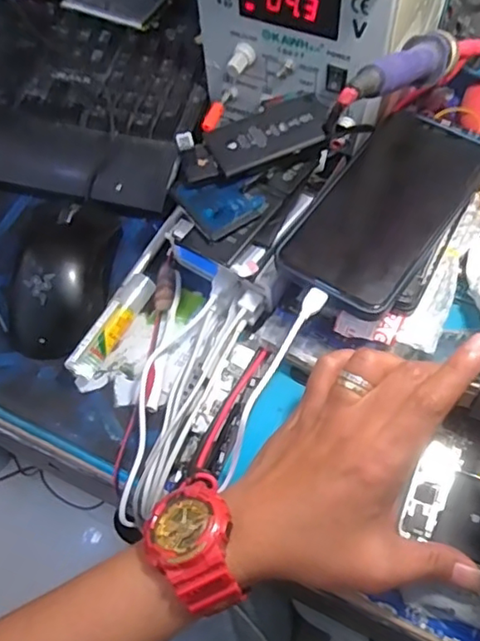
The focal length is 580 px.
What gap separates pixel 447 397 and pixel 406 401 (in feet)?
0.068

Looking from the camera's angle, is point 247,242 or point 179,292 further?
point 179,292

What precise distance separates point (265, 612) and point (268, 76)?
1.638ft

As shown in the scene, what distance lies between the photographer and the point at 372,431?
30.0 cm

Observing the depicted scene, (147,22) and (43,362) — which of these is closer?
(43,362)

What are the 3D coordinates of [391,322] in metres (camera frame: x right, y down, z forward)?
(0.096, 0.004, 0.364)

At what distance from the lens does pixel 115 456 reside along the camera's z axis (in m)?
0.379

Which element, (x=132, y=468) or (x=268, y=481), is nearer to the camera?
(x=268, y=481)

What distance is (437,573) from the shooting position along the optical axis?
0.300 meters

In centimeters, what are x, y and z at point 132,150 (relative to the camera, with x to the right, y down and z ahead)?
(-8.4, -12.9, 47.7)

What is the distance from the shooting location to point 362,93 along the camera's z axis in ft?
0.966

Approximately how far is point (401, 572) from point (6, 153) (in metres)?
0.432

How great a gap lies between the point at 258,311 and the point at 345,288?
77 millimetres

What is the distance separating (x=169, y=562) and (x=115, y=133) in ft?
1.106

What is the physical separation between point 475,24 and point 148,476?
16.28 inches

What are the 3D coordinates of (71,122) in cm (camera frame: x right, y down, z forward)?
(-13.6, -15.5, 49.4)

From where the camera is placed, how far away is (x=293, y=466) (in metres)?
0.313

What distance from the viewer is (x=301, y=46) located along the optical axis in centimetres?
42.4

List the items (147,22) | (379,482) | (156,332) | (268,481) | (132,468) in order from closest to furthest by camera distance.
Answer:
(379,482) < (268,481) < (132,468) < (156,332) < (147,22)

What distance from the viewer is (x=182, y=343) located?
1.357ft

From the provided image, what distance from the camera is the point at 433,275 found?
0.382 metres

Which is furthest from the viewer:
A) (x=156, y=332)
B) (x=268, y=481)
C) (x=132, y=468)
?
(x=156, y=332)

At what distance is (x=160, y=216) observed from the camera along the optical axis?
0.465m
